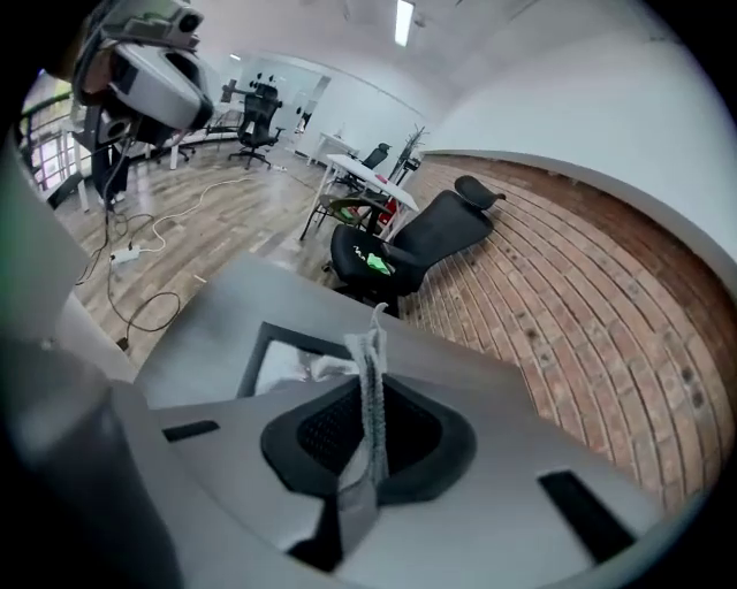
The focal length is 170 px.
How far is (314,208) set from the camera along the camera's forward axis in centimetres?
137.3

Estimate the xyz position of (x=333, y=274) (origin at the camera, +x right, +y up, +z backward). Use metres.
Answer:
(-0.342, 0.126, -1.475)

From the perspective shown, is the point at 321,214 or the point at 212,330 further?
the point at 321,214

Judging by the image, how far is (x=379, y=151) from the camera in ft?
9.747

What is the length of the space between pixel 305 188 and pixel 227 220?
1571 millimetres

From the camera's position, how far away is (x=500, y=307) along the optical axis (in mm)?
643

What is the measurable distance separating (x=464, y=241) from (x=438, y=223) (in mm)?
248

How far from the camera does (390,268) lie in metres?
1.031

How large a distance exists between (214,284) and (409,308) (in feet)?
4.122

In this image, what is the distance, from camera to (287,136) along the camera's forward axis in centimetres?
334.2

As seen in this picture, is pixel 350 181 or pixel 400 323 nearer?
pixel 400 323

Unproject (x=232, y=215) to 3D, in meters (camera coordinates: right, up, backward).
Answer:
(-1.271, 0.662, -1.248)

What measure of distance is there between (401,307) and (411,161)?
1.878m

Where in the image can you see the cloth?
(371, 369)

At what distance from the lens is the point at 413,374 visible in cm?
24.1

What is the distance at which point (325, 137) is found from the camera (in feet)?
10.494

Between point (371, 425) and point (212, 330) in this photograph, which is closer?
point (371, 425)

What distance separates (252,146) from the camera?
177.0 cm
